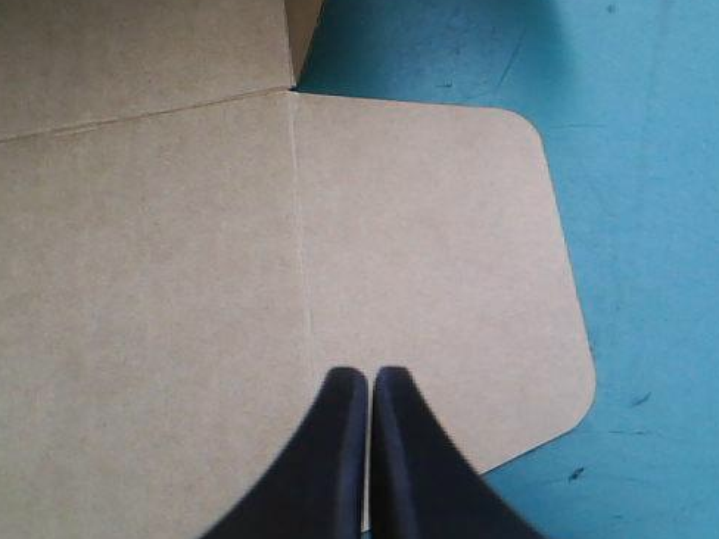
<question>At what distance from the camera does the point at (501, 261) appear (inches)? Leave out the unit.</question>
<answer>10.6</answer>
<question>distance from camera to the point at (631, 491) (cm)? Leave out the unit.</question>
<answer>24.2</answer>
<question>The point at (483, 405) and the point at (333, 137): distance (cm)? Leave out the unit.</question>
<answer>12.0</answer>
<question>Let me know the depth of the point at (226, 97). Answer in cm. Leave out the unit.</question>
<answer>30.6</answer>
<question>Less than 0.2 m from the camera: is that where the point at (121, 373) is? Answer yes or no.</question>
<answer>No.</answer>
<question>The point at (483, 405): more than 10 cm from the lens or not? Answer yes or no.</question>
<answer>Yes.</answer>
